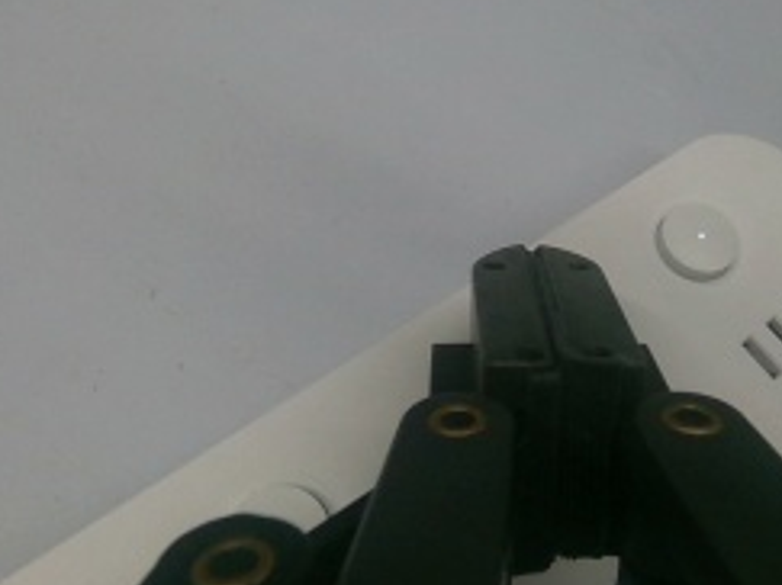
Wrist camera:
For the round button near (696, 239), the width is 1.4 cm.
